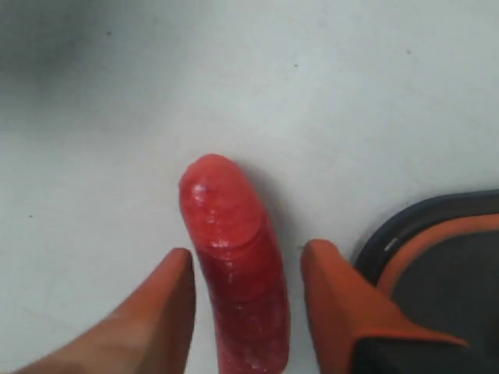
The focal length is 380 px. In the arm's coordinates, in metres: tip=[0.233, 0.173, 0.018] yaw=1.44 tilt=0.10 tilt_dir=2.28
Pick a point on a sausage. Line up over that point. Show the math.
Sausage: pixel (222, 211)
Spot straight below the gripper: (253, 276)
Error right in the image ≈ -0.010 m
Error up in the image ≈ 0.021 m
Image right, in the arm's axes = (cos(yaw), sin(yaw)) = (cos(1.44), sin(1.44)) = (0.130, 0.991)
Image up, in the arm's axes = (-sin(yaw), cos(yaw)) = (-0.991, 0.130)
Move = error right · image right + error up · image up = -0.010 · (0.130, 0.991) + 0.021 · (-0.991, 0.130) = (-0.022, -0.007) m
Goal = tip + move = (0.233, 0.173) + (-0.022, -0.007) = (0.211, 0.166) m
Length of the move = √((-0.022)² + (-0.007)²) = 0.023 m
Lined up to begin with (within 0.02 m)? 0.023 ≥ 0.02, so no
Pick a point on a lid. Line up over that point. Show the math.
Lid: pixel (444, 287)
Spot straight below the gripper: (253, 276)
Error right in the image ≈ 0.086 m
Error up in the image ≈ -0.026 m
Image right, in the arm's axes = (cos(yaw), sin(yaw)) = (cos(1.44), sin(1.44)) = (0.130, 0.991)
Image up, in the arm's axes = (-sin(yaw), cos(yaw)) = (-0.991, 0.130)
Move = error right · image right + error up · image up = 0.086 · (0.130, 0.991) + (-0.026) · (-0.991, 0.130) = (0.037, 0.082) m
Goal = tip + move = (0.233, 0.173) + (0.037, 0.082) = (0.270, 0.255) m
Length of the move = √(0.037² + 0.082²) = 0.090 m
Lined up to begin with (within 0.02 m)? 0.090 ≥ 0.02, so no
